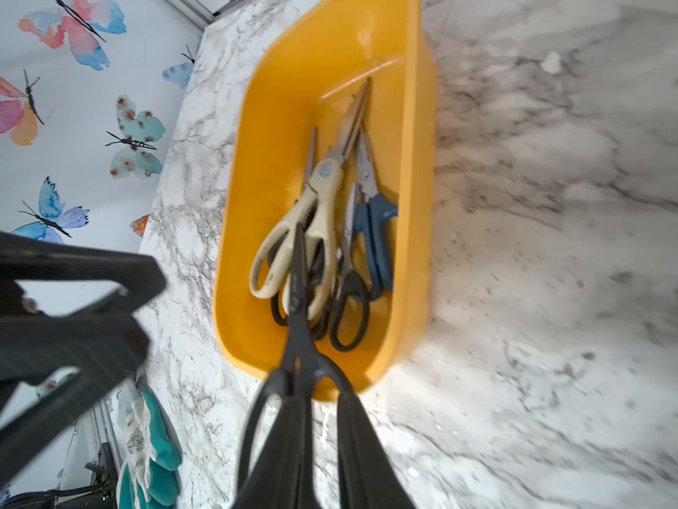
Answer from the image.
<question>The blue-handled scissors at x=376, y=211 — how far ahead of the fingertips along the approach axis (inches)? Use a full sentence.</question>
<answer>The along-axis distance from the fingertips to the blue-handled scissors at x=376, y=211 works out to 5.1 inches.</answer>
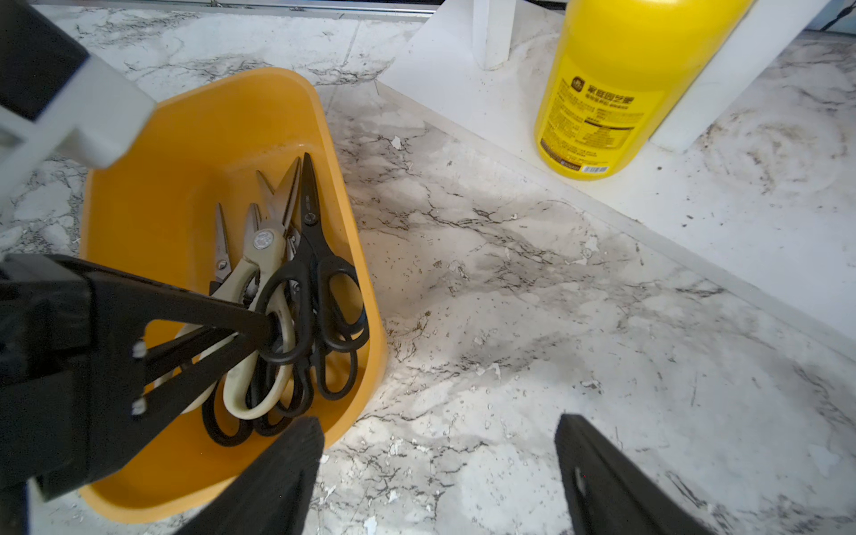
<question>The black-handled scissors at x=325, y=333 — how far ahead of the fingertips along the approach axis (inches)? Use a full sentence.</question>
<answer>The along-axis distance from the fingertips to the black-handled scissors at x=325, y=333 works out to 3.3 inches.</answer>
